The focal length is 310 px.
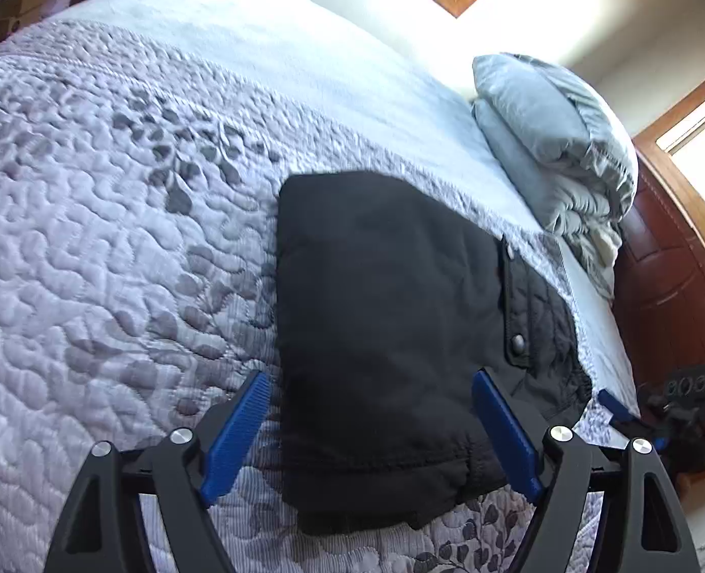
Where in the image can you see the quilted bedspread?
[93,257]

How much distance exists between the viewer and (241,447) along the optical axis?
0.08 m

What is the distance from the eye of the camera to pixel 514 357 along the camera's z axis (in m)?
0.22

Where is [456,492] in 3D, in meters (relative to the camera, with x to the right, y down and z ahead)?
(0.052, 0.106, 0.128)

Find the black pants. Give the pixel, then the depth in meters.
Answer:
[387,328], 0.153 meters

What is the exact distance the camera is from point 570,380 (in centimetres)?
24.9

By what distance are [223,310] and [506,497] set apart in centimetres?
29.5

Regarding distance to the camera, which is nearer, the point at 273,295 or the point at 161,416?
the point at 161,416

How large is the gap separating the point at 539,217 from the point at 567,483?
0.92 m

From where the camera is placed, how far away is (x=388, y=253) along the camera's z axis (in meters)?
0.18

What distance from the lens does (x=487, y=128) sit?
938 millimetres

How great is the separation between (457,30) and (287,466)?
6.588ft

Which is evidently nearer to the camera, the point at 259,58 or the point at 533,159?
the point at 259,58

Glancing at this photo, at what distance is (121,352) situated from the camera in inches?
5.04

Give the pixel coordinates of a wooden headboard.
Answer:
[676,308]

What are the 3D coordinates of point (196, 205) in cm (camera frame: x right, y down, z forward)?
(-11.8, -6.0, 20.8)

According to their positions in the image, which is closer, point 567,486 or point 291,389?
point 567,486

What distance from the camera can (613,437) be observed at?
364mm

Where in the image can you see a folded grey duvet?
[549, 140]

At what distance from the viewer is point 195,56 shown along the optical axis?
31.2 centimetres

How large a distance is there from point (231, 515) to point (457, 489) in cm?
11.7
